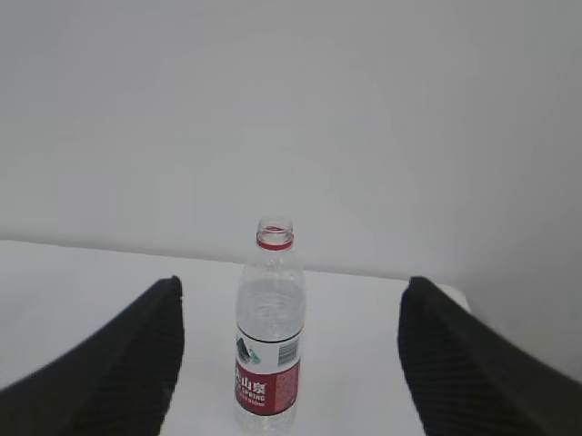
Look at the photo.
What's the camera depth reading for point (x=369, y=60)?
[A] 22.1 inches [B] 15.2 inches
[A]
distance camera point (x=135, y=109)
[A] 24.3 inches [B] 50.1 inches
[A]
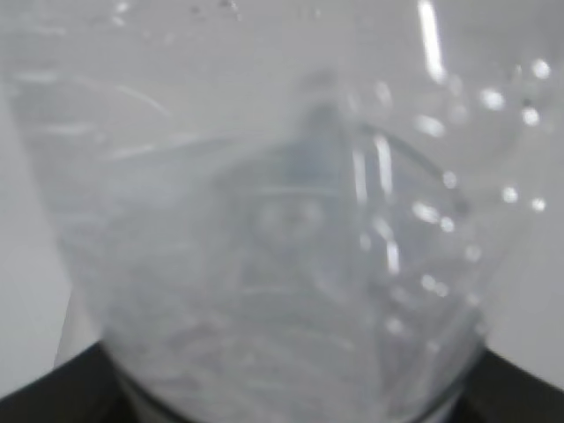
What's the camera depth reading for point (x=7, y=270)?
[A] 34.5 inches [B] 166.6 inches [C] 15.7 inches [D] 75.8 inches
[C]
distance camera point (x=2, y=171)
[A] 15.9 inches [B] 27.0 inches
[A]
